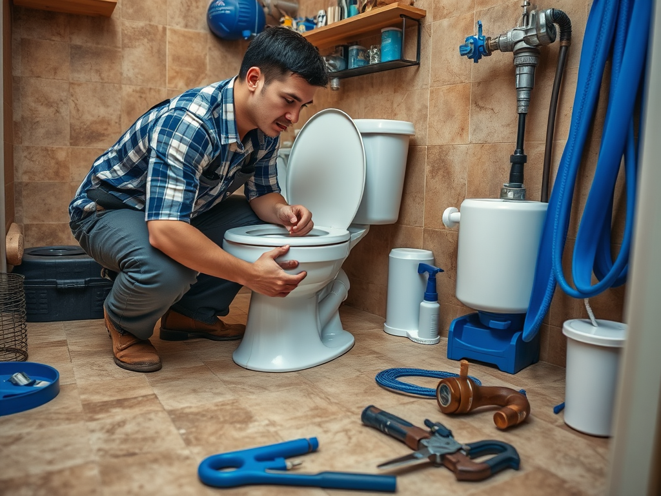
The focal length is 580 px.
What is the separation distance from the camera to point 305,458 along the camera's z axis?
1153mm

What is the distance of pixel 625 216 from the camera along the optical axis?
153cm

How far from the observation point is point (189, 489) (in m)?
1.04

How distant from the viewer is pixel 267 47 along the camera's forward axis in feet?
5.08

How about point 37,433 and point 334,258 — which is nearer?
point 37,433

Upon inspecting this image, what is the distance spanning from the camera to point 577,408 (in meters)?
1.32

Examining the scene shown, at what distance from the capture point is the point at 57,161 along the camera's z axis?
248 cm

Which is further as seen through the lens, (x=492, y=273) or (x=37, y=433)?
(x=492, y=273)

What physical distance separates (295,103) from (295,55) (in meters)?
0.13

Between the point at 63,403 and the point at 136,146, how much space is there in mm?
715

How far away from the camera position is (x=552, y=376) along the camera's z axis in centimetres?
168

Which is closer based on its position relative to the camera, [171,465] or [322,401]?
[171,465]

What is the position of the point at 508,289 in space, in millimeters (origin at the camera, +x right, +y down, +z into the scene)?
(512, 120, 1661)

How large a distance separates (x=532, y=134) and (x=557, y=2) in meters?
0.38

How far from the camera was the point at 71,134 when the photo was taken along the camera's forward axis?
2.49m

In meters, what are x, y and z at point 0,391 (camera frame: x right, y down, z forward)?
(-0.80, 0.35, 1.40)

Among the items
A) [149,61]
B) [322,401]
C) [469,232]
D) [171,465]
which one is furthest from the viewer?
[149,61]

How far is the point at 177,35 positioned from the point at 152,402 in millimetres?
1843

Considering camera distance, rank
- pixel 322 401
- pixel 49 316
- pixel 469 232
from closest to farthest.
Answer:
pixel 322 401, pixel 469 232, pixel 49 316

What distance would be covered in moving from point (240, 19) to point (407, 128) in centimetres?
105

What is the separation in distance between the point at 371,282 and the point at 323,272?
2.63 feet

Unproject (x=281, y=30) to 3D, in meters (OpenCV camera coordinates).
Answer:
(-0.14, -0.61, 1.60)

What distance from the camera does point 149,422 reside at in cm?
130
